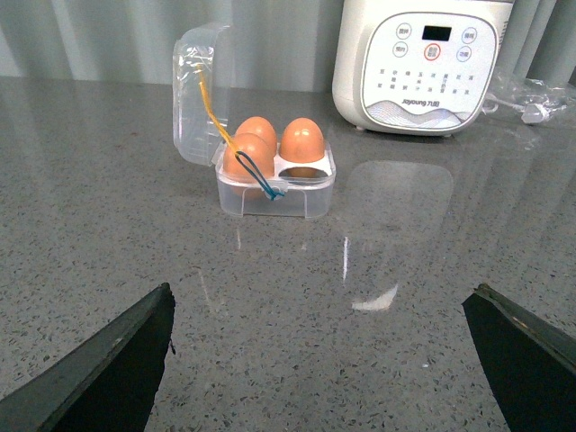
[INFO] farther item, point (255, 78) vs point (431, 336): point (255, 78)
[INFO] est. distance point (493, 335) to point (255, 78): 698 mm
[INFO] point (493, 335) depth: 89 mm
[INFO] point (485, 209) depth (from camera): 336 mm
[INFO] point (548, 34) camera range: 638 mm
